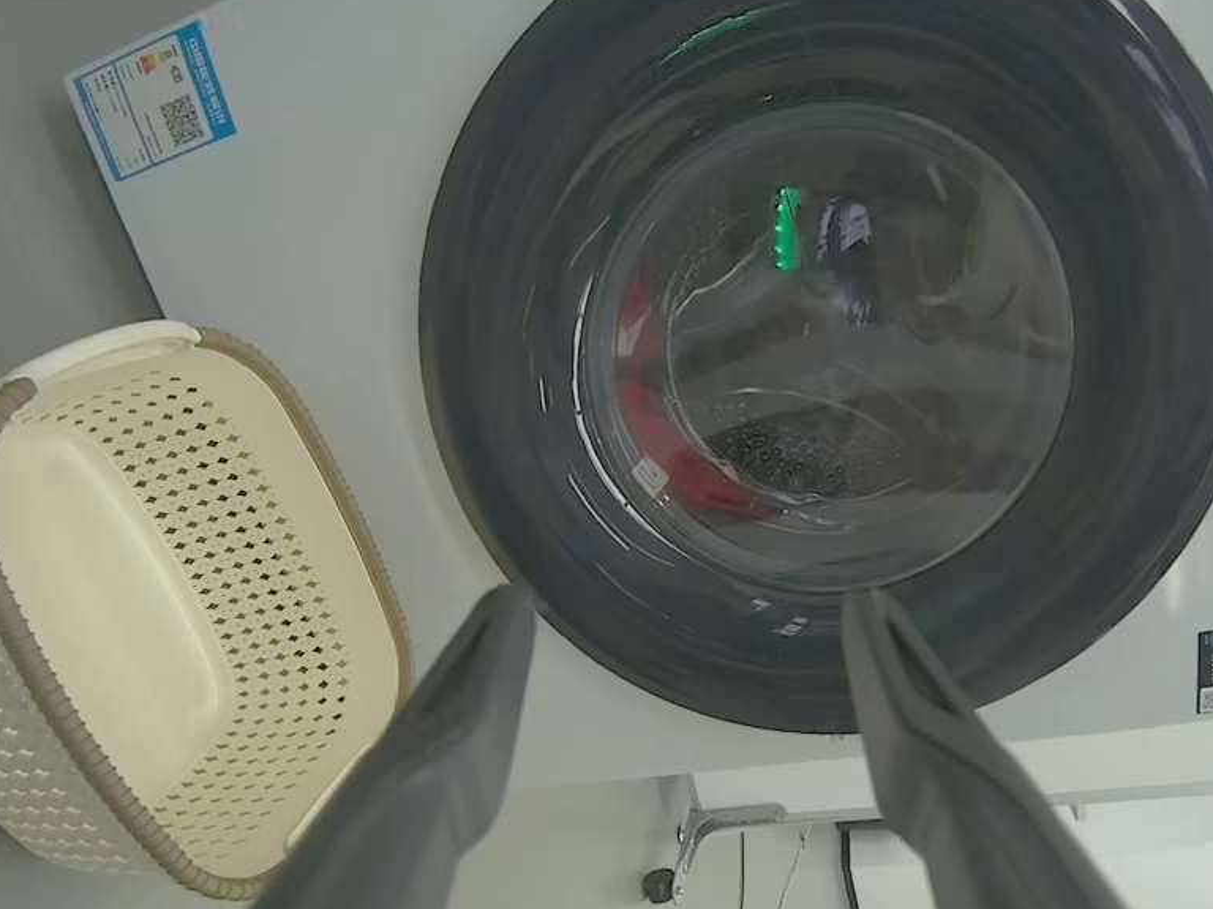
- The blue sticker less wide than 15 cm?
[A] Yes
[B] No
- [A]
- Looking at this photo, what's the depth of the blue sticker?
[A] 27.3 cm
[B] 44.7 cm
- [B]
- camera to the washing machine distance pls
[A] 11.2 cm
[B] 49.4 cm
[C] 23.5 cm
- [B]
